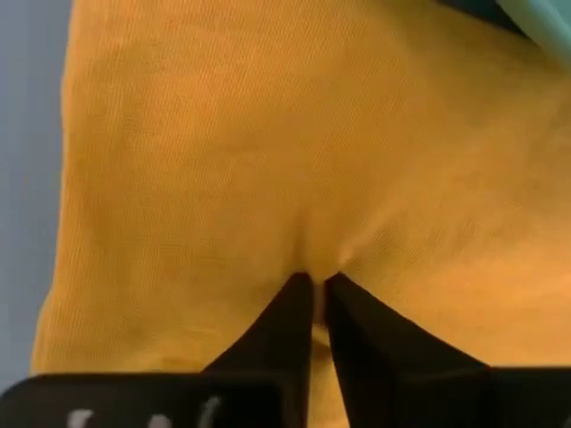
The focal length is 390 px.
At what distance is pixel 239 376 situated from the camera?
0.035 m

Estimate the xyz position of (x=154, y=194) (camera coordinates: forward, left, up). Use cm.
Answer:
(9.4, 3.2, 0.5)

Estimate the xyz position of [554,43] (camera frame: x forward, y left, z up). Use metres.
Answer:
(0.092, -0.064, 0.040)

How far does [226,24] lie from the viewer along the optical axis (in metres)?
0.086

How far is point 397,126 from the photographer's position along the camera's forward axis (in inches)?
3.86

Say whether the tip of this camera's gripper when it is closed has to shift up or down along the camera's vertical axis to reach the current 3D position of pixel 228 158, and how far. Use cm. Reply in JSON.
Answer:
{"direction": "up", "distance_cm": 3.4}

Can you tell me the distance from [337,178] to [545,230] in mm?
63

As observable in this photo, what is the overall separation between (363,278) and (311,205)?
2.7 centimetres

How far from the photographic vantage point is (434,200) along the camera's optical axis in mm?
104

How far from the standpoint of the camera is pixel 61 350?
0.102 m

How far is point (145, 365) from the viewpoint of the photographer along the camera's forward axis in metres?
0.107

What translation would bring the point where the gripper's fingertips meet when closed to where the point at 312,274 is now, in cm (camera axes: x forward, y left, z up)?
(-0.2, 0.1, 0.4)

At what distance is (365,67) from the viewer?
0.092 metres

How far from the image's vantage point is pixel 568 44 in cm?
9.0

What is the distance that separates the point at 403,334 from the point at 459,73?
6.6cm

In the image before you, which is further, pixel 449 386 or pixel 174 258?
pixel 174 258

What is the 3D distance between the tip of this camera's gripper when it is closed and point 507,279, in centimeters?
5.8

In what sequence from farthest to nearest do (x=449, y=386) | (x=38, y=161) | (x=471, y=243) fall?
(x=471, y=243), (x=38, y=161), (x=449, y=386)

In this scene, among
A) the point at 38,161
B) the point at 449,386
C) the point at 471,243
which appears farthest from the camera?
the point at 471,243

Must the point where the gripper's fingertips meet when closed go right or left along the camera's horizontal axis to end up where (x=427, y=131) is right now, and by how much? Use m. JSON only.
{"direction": "right", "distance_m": 0.028}

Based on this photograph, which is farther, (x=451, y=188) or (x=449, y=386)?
(x=451, y=188)

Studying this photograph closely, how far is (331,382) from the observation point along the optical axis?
0.113 meters

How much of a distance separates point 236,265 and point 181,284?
0.015 m

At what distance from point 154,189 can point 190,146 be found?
14mm

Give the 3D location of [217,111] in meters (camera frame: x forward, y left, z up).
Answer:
(0.091, 0.016, 0.024)

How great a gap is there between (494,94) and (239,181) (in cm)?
6.8
